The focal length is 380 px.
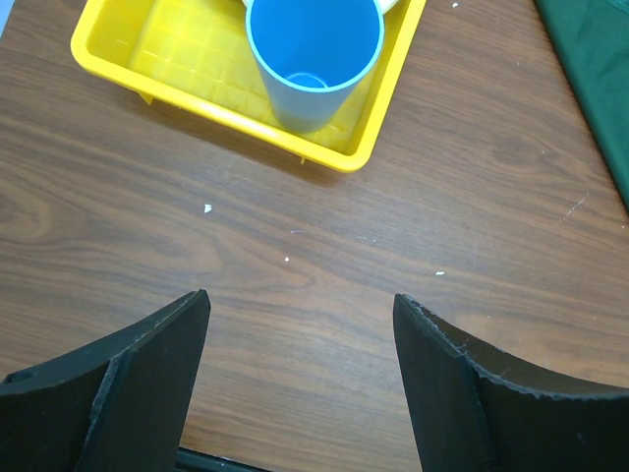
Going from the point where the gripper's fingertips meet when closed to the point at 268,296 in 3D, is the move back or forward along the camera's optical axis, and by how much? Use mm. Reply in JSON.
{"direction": "forward", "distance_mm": 213}

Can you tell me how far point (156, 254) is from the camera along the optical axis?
1.153 ft

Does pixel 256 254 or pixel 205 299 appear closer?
pixel 205 299

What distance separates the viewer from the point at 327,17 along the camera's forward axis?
27.8 cm

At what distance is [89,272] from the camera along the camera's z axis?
34.5 centimetres

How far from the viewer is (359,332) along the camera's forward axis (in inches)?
14.50

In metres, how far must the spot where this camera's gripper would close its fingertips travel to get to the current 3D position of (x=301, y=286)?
0.217

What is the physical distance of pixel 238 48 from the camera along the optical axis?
36.4 cm

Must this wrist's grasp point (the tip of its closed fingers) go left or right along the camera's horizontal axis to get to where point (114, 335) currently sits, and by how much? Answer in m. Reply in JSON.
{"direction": "left", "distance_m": 0.045}

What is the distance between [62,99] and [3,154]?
7.1 cm

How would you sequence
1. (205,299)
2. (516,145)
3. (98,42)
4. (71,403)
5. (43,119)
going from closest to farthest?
1. (71,403)
2. (205,299)
3. (98,42)
4. (43,119)
5. (516,145)

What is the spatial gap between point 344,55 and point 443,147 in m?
0.143

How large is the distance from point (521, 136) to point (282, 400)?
356 millimetres

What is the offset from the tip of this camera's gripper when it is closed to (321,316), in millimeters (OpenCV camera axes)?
(9, 49, 217)

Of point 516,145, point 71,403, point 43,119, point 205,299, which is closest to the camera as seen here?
point 71,403

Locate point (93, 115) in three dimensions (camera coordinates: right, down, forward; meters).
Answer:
(-0.209, -0.114, 0.350)

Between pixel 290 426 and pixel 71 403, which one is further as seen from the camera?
pixel 290 426

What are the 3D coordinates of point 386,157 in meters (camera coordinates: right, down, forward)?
(0.065, -0.080, 0.376)

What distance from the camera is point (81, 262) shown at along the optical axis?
0.345m

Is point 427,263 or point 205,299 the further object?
point 427,263

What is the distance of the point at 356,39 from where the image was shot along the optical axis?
272 millimetres

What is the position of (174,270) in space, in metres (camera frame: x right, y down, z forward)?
(-0.135, 0.029, 0.353)

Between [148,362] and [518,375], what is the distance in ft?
0.278

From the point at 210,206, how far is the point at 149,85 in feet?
0.369

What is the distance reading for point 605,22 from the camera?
15.91 inches

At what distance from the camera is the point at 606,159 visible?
1.303ft

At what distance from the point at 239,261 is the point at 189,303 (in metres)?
0.233
